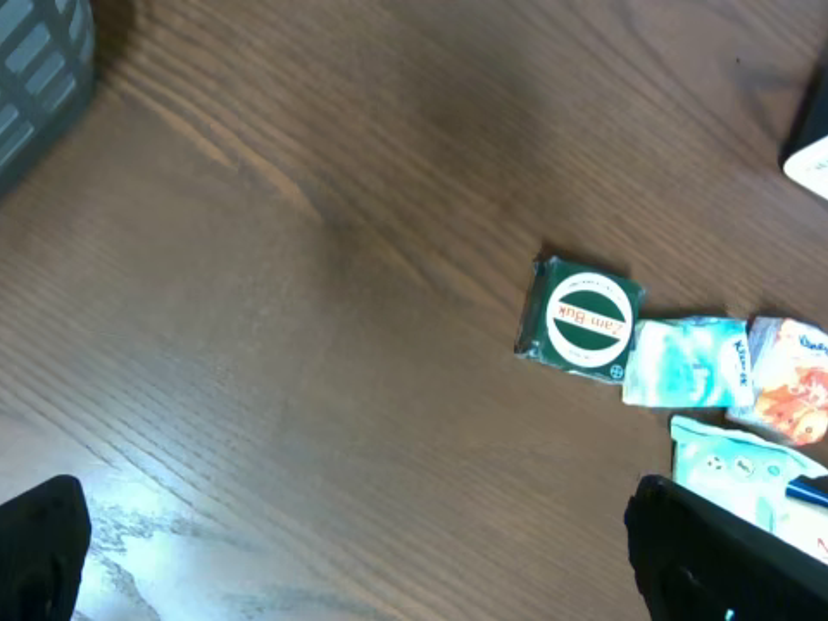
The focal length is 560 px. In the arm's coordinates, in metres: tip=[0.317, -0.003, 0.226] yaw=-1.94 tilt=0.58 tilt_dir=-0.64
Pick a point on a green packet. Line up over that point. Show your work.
Green packet: pixel (583, 302)
Where the gripper would land: (280, 410)
Offset right in the picture: about 0.174 m
Offset up in the picture: about 0.065 m
Picture right, in the arm's axes = (cos(yaw), sin(yaw)) = (cos(-1.94), sin(-1.94)) = (-0.361, -0.933)
Picture up, in the arm's axes = (-sin(yaw), cos(yaw)) = (0.933, -0.361)
Move = offset right * picture right + offset up * picture up = 0.174 * (-0.361, -0.933) + 0.065 * (0.933, -0.361) = (-0.002, -0.186) m
Goal = tip + move = (0.317, -0.003) + (-0.002, -0.186) = (0.315, -0.189) m
Distance to move = sqrt((-0.002)^2 + (-0.186)^2) = 0.186 m
Lined up already (within 0.02 m)? 0.186 >= 0.02, so no
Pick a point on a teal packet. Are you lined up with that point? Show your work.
Teal packet: pixel (687, 371)
Where the gripper would land: (280, 410)
Offset right in the picture: about 0.238 m
Offset up in the picture: about 0.026 m
Picture right, in the arm's axes = (cos(yaw), sin(yaw)) = (cos(-1.94), sin(-1.94)) = (-0.361, -0.933)
Picture up, in the arm's axes = (-sin(yaw), cos(yaw)) = (0.933, -0.361)
Move = offset right * picture right + offset up * picture up = 0.238 * (-0.361, -0.933) + 0.026 * (0.933, -0.361) = (-0.062, -0.231) m
Goal = tip + move = (0.317, -0.003) + (-0.062, -0.231) = (0.255, -0.234) m
Distance to move = sqrt((-0.062)^2 + (-0.231)^2) = 0.239 m
Lined up (within 0.02 m)? 0.239 >= 0.02, so no
